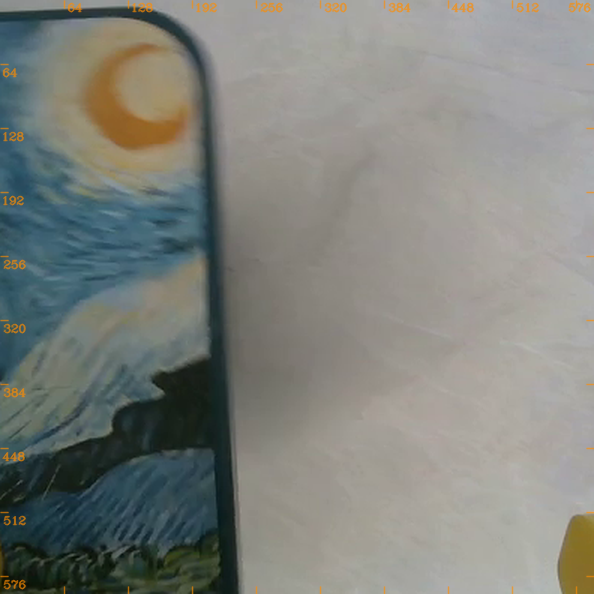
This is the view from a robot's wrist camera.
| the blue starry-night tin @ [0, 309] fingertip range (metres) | 0.058 |
